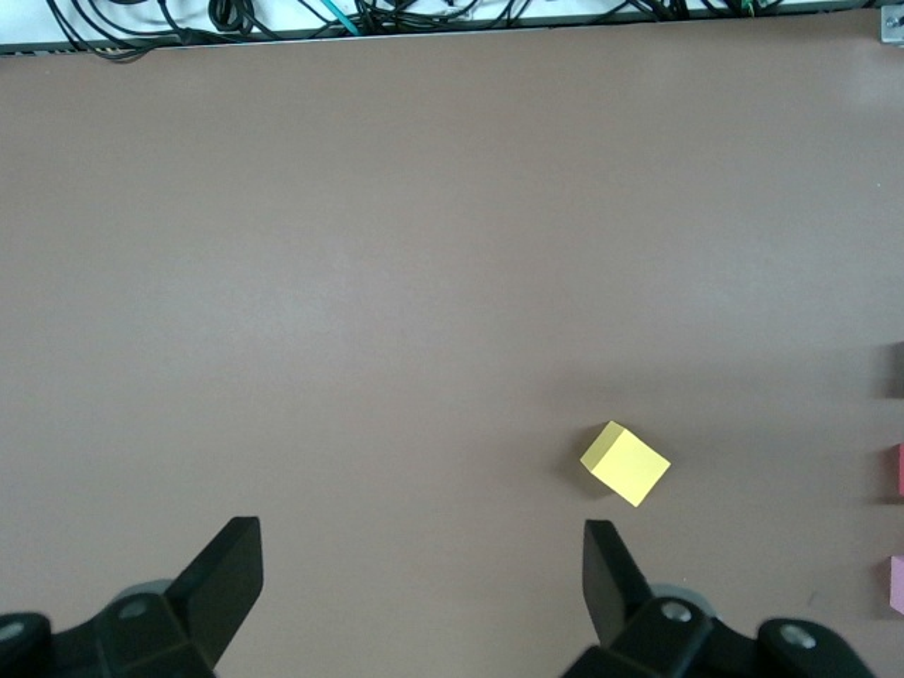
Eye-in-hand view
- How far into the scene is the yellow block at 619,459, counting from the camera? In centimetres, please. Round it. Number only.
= 58
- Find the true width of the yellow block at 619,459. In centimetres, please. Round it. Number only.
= 8
